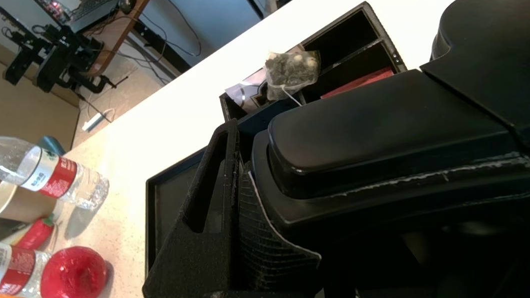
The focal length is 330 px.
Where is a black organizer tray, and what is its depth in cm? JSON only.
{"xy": [374, 26], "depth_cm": 26.7}
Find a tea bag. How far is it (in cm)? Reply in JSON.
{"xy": [291, 68], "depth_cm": 28.2}
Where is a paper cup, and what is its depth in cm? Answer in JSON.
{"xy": [19, 203], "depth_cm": 54.0}
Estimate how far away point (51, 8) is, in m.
0.91
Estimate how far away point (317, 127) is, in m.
0.08
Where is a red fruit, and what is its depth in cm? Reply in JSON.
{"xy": [74, 279], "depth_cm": 40.3}
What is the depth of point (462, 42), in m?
0.08
